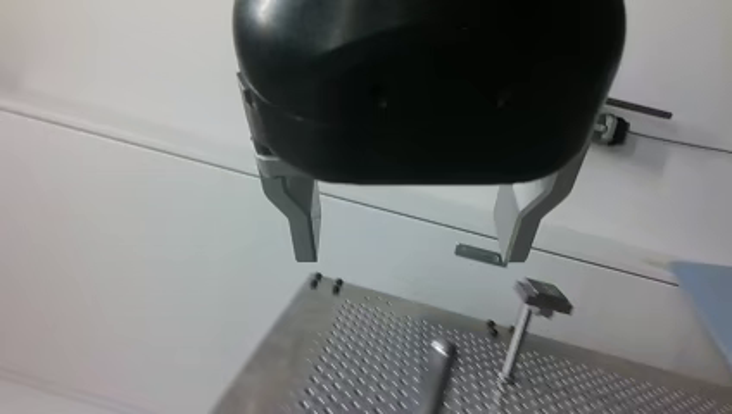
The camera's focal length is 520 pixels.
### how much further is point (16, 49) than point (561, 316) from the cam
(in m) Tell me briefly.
Looks like 0.26 m.

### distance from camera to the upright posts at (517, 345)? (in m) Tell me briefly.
0.56 m or so.

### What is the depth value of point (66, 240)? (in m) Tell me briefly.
The depth is 1.26 m.

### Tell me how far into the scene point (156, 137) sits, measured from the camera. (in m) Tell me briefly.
That's 1.25 m.

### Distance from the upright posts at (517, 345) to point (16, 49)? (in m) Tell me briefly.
Close to 1.54 m.

